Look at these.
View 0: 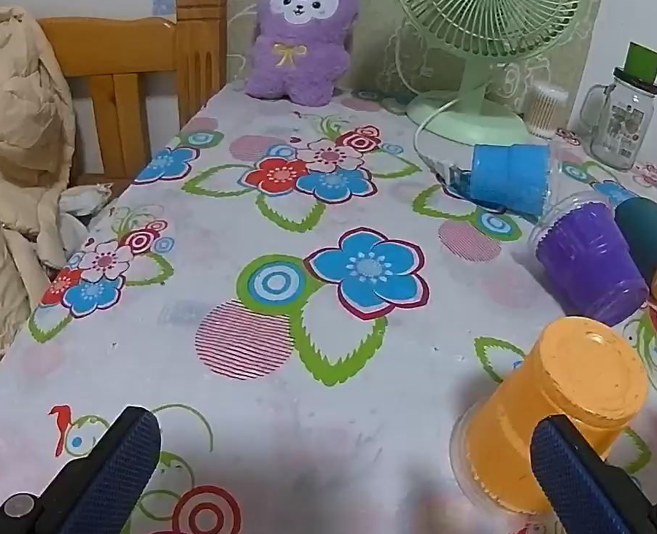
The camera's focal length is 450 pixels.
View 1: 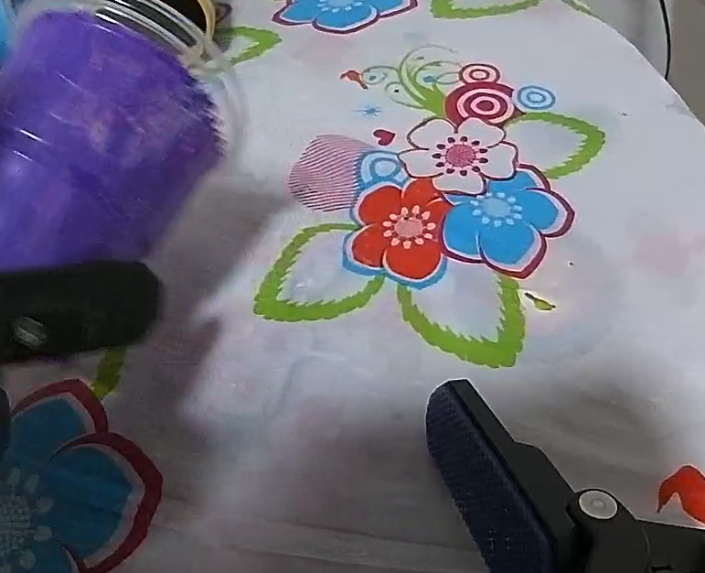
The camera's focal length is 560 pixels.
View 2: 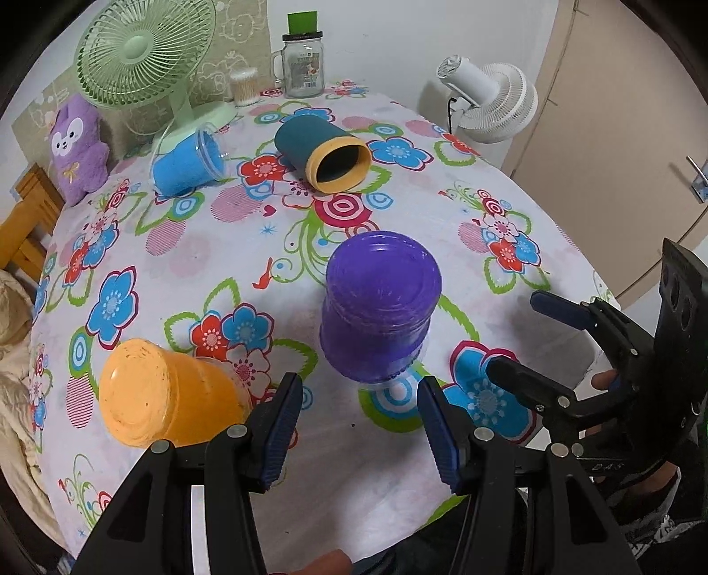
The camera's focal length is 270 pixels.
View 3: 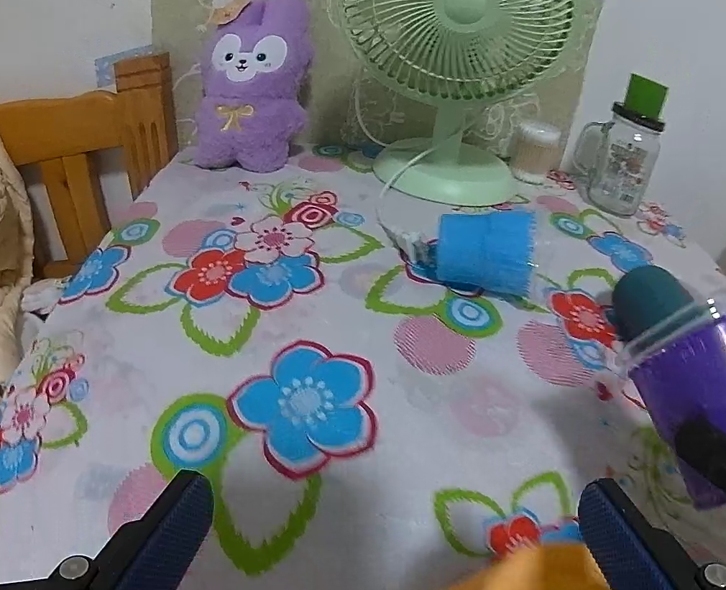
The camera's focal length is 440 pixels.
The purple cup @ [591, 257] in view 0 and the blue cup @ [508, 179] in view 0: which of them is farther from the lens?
The blue cup
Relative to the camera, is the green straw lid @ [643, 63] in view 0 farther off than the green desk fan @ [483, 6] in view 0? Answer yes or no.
Yes
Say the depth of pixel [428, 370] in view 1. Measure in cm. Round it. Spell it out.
Fourteen centimetres
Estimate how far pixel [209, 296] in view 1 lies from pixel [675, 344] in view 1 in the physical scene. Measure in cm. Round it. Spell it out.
Thirteen centimetres
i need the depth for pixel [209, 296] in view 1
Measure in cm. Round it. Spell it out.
Sixteen centimetres
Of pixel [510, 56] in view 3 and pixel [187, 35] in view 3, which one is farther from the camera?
Pixel [187, 35] in view 3
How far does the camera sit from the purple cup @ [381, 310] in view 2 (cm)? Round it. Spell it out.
Eleven centimetres
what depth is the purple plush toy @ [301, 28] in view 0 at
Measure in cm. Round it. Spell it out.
Fifty-two centimetres
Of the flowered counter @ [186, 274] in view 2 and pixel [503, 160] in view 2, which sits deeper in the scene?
Pixel [503, 160] in view 2
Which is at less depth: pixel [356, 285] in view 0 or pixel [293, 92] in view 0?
Pixel [356, 285] in view 0
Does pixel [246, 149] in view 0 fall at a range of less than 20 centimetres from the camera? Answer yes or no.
No
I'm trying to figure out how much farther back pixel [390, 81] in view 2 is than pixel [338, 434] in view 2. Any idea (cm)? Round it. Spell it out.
Thirty-nine centimetres
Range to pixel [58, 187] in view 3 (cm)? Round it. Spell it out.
Fifty-six centimetres
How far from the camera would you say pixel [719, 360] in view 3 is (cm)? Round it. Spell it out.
Thirteen centimetres
